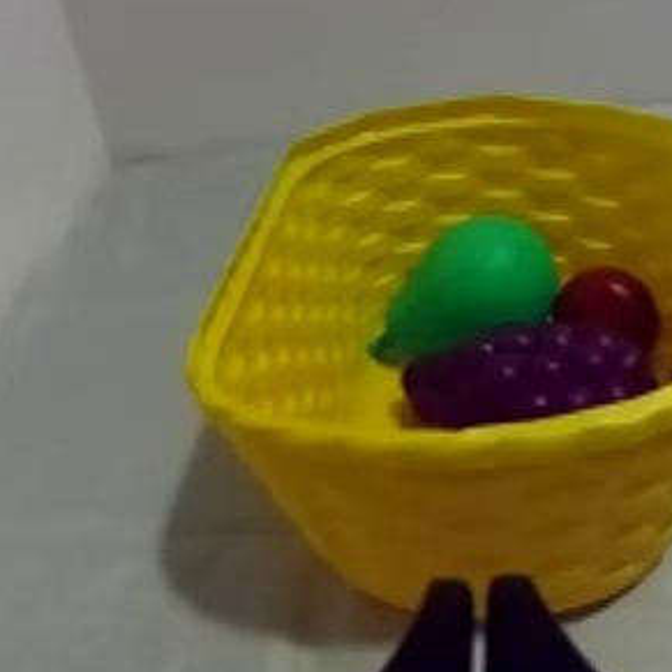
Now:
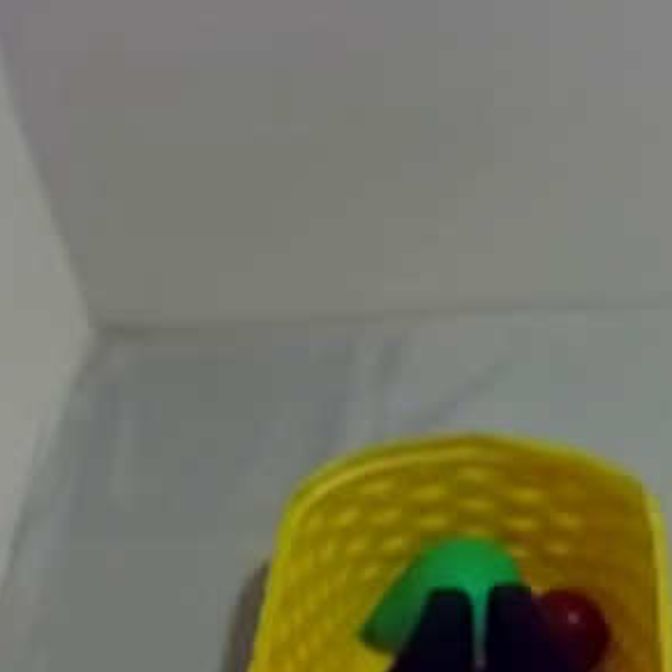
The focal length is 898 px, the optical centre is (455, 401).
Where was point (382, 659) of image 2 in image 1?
[396, 369]
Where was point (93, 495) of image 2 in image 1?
[91, 281]
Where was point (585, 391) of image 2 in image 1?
hidden
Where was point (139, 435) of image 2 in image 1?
[146, 230]
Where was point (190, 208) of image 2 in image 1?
[208, 14]
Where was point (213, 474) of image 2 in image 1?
[221, 250]
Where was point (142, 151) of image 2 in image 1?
out of view
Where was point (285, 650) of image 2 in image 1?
[272, 288]
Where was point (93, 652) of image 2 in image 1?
[70, 408]
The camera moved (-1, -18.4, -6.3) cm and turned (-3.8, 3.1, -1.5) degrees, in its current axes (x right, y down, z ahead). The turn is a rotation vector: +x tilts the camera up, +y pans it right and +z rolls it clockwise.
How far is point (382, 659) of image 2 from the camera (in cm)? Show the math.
Match in image 1: (396, 369)
Lens distortion: too large to triangulate
Depth: about 48.4 cm
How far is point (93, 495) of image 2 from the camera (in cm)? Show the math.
Match in image 1: (91, 281)
Lens distortion: too large to triangulate
Depth: about 58.3 cm
